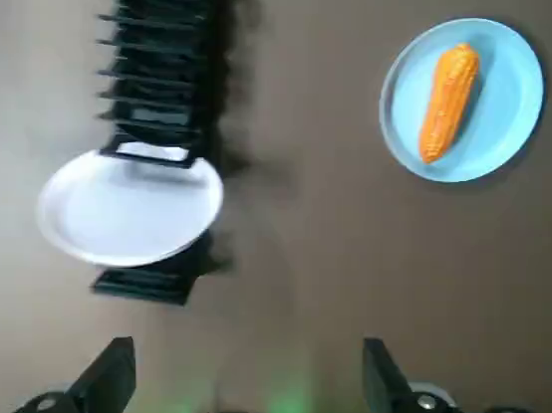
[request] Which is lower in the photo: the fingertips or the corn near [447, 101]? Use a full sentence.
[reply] The fingertips are lower in the photo.
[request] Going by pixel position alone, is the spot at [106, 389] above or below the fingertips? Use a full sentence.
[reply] The spot at [106, 389] appears below the fingertips in the image.
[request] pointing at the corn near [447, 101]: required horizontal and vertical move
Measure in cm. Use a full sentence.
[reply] The gripper is lined up with the corn near [447, 101] once it moves 20.1 cm right and 14.0 cm up.
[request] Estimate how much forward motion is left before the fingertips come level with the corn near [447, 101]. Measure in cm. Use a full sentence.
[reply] Only counting the approach direction, the corn near [447, 101] is forward of the fingertip plane by 28.7 cm.
